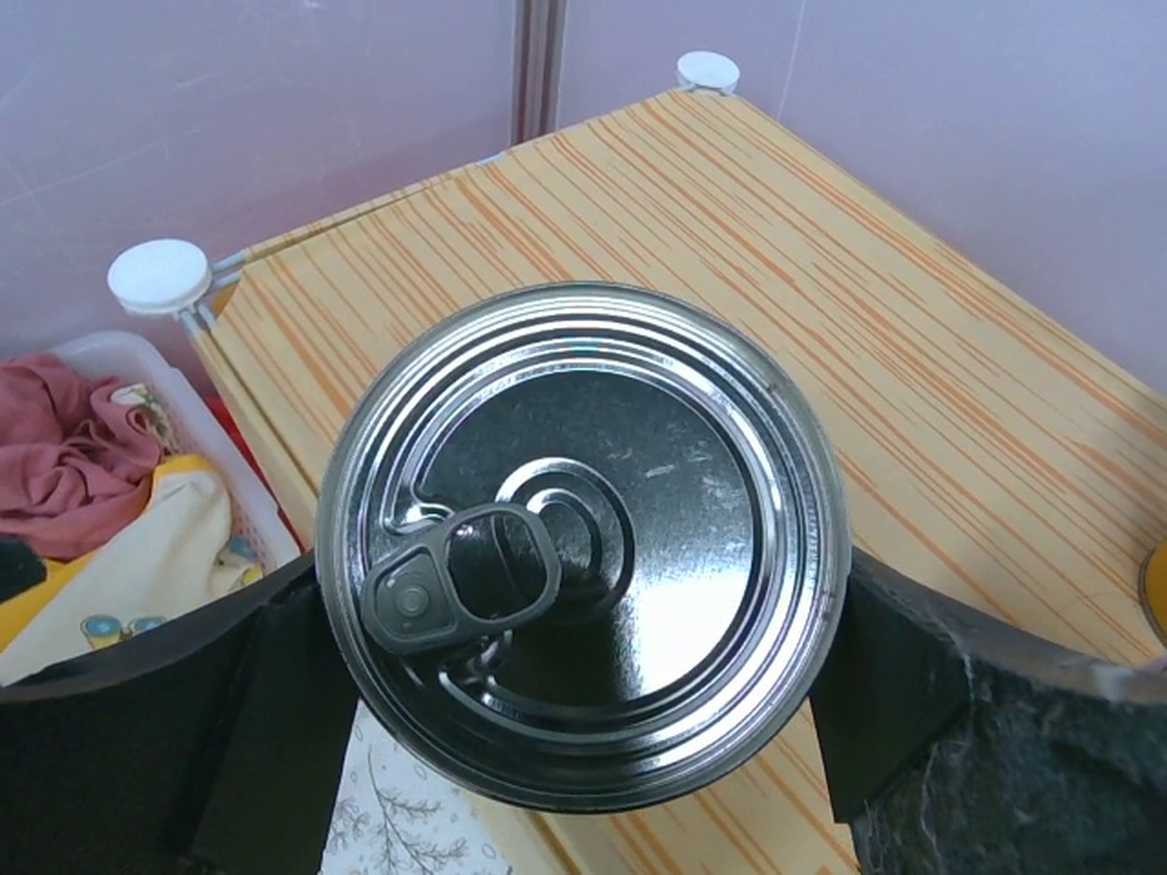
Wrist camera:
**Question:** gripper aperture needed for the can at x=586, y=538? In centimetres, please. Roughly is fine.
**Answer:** roughly 8 cm

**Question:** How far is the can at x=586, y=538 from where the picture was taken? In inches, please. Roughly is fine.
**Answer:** The can at x=586, y=538 sits about 4 in away.

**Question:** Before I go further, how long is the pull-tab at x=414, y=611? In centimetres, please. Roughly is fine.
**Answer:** It measures roughly 3 cm.

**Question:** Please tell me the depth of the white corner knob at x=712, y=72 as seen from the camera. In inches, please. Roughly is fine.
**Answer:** The camera is 16 in from the white corner knob at x=712, y=72.

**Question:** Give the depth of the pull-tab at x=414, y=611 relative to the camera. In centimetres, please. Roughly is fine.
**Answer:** About 10 cm.

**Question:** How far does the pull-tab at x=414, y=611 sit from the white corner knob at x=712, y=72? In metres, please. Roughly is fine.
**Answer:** Straight line: 0.39 m.

